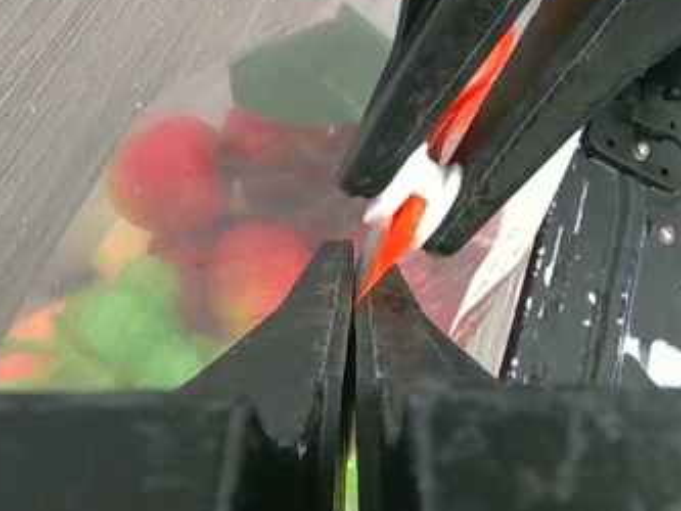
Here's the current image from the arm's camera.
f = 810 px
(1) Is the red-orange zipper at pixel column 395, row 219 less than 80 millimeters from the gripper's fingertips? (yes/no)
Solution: yes
